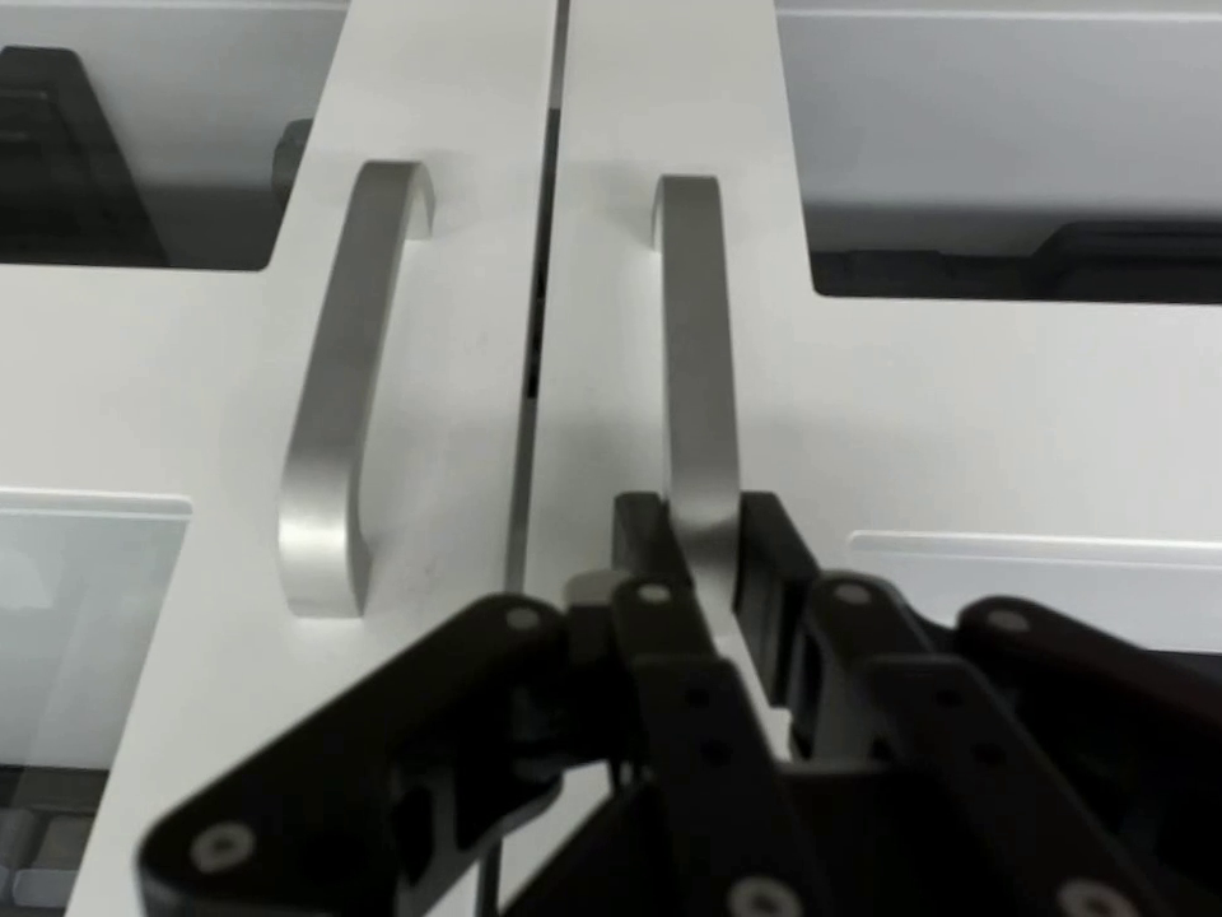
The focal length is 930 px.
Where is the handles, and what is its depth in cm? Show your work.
Position in the image: (699, 331)
Edge pixels: (663, 395), (733, 391)
Size in the image = sqrt((733 - 663)^2 + (395 - 391)^2) = 70 px
True size: about 1.3 cm
Depth = focal length * true size / size in the image = 930 * 1.3 / 70 = 17.3 cm
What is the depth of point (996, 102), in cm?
39.8
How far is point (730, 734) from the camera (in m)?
0.092
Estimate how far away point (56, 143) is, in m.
0.427
